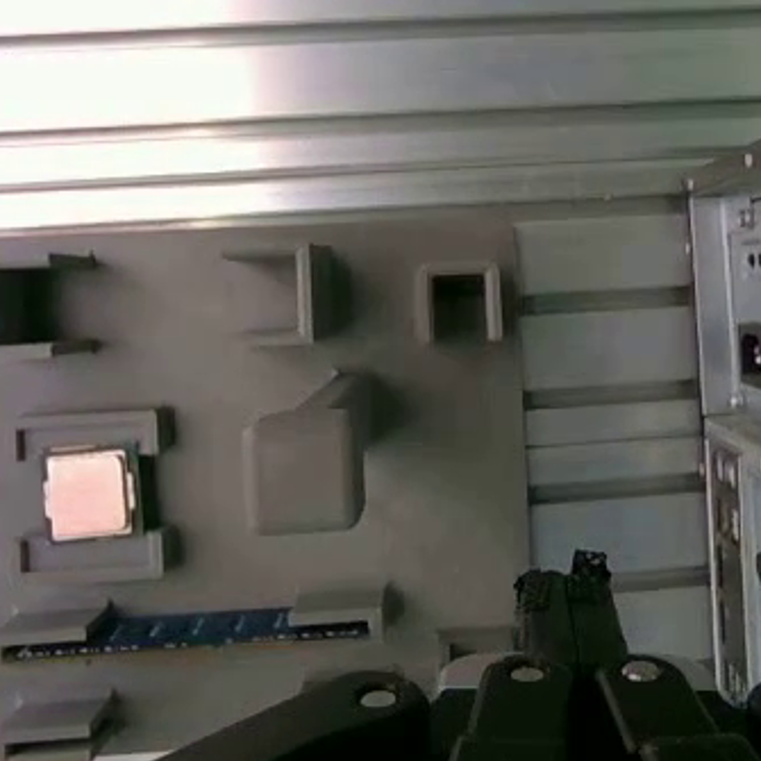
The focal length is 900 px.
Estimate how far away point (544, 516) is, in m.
0.380
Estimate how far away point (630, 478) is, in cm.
38.4
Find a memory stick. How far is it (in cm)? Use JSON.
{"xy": [198, 628], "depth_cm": 34.9}
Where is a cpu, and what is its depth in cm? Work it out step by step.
Location: (89, 496)
Edges: (86, 445), (92, 538)
Size in the image = sqrt((92 - 86)**2 + (538 - 445)**2) = 93 px
Real size ~ 3.6 cm
Depth = focal length * real size / size in the image = 900 * 3.6 / 93 = 34.8 cm
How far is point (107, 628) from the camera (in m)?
0.350
